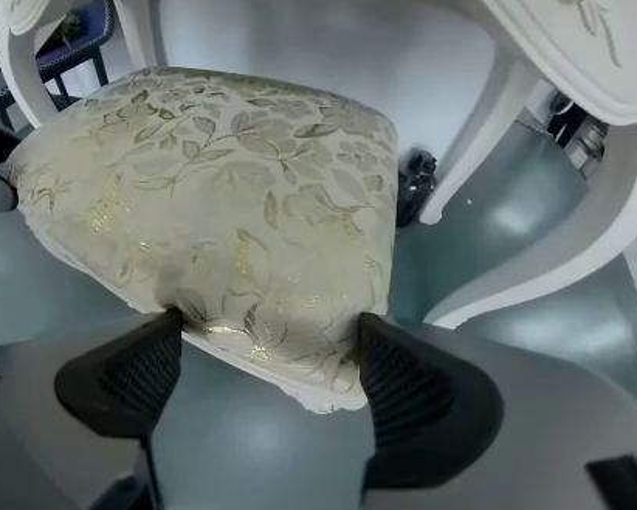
please estimate depth for the stool located at (234, 191)
3.8 in
How far off is the spot at pixel (324, 275) from the spot at pixel (333, 175)?
2.0 in
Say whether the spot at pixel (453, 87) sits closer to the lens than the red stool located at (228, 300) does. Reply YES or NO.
Not in this picture
